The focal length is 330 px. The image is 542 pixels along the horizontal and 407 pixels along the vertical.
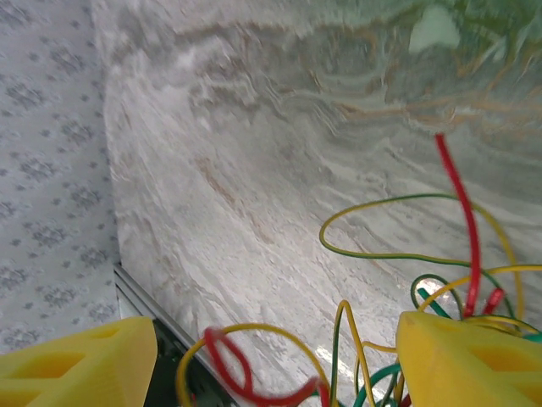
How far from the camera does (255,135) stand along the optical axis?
0.242 m

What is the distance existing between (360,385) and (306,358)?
0.046 m

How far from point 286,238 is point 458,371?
0.564 feet

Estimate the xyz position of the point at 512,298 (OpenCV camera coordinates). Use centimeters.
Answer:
(9.7, 3.8, 13.2)

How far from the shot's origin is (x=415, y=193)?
156mm

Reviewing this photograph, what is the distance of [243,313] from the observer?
0.295 metres

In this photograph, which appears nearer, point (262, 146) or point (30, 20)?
point (262, 146)

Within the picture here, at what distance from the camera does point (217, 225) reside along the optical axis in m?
0.305

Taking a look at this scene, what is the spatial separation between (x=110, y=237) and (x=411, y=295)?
60.8 cm

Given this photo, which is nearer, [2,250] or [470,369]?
[470,369]

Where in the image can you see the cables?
(457, 204)

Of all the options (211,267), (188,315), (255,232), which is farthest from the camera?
(188,315)

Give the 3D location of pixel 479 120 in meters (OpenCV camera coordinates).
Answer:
(0.083, -0.033, 0.131)

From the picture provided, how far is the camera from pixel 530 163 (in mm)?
121

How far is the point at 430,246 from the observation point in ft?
0.508

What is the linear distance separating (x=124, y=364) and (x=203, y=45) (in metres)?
0.263

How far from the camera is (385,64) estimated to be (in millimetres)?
157

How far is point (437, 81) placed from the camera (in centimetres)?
14.1
